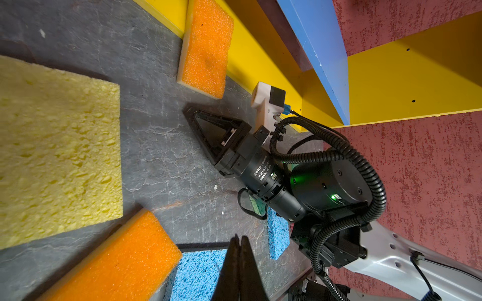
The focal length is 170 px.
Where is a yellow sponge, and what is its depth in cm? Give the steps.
Pixel: (57, 151)
Opposite edges: (61, 70), (61, 232)
Size in pixels = 232 − 70 = 162 px
Real size ≈ 11.9 cm
Distance from the camera = focal length × real size / size in pixels = 170 × 11.9 / 162 = 12.5 cm
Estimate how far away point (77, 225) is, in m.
0.137
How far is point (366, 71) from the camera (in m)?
0.461
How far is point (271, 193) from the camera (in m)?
0.221
